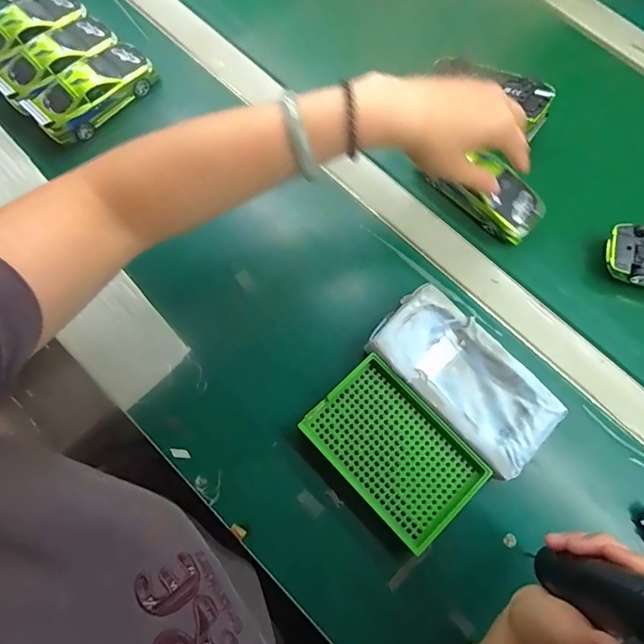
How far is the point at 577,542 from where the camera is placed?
0.271 m

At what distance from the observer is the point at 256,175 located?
12.54 inches

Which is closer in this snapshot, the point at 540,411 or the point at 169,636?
the point at 169,636

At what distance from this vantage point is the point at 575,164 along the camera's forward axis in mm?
670

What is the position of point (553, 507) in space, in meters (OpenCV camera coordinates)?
(0.200, 0.161, 0.365)

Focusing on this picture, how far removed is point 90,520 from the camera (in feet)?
0.739

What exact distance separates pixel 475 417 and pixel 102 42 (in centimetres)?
52.9

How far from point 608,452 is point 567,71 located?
22.90 inches

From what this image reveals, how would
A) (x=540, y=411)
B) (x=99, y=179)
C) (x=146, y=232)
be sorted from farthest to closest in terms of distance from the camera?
(x=540, y=411)
(x=146, y=232)
(x=99, y=179)

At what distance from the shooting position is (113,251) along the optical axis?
0.300 metres

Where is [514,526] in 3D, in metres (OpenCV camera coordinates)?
(0.164, 0.175, 0.361)

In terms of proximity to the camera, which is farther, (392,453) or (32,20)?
(32,20)

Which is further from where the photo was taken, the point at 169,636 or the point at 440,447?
the point at 440,447

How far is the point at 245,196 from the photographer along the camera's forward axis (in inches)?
13.06

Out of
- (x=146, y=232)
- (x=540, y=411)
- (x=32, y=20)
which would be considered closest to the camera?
(x=146, y=232)

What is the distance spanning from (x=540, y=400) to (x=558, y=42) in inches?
23.55

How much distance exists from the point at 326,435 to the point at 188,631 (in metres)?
0.166

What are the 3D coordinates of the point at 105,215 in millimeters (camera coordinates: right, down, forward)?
(-146, -71, 284)

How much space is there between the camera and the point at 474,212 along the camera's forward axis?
42.3 cm

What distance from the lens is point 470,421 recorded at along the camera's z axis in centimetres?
35.2

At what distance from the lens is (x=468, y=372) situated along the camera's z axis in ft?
1.220

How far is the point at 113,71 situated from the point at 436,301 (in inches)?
15.75

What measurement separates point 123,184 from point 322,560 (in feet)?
1.073
